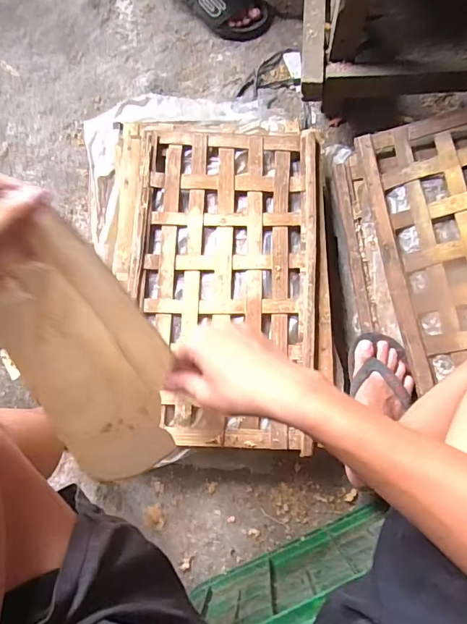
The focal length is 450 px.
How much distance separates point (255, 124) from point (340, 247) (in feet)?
0.872

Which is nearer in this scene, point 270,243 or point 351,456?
point 351,456

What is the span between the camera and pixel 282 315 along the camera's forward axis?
71.0 centimetres

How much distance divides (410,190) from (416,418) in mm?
412

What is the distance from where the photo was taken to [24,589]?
0.317 m

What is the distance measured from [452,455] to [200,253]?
1.707ft

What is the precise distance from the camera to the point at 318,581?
53.6cm

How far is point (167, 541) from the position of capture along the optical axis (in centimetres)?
72.5

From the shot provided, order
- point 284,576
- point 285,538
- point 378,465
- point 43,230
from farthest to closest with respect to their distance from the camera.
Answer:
point 285,538 > point 284,576 > point 43,230 > point 378,465

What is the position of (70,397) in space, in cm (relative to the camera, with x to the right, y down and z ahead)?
(-13.6, 7.1, 37.4)

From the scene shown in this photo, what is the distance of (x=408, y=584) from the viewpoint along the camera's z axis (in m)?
0.352

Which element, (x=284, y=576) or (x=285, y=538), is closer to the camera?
(x=284, y=576)

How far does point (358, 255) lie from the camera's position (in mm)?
745

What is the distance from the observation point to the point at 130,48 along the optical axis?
2.974 ft

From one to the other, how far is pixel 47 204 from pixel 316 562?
55.2cm

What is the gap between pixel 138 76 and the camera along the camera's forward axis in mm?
893

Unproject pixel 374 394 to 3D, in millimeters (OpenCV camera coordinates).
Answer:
(207, 122, 662)

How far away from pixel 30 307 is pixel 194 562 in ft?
1.848

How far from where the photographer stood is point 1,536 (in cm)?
30.8

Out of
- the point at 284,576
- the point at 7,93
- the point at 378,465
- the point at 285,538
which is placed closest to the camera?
the point at 378,465

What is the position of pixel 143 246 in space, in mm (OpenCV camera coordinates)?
(-145, -106, 725)

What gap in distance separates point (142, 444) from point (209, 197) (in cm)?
46.2

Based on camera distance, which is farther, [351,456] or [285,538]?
[285,538]
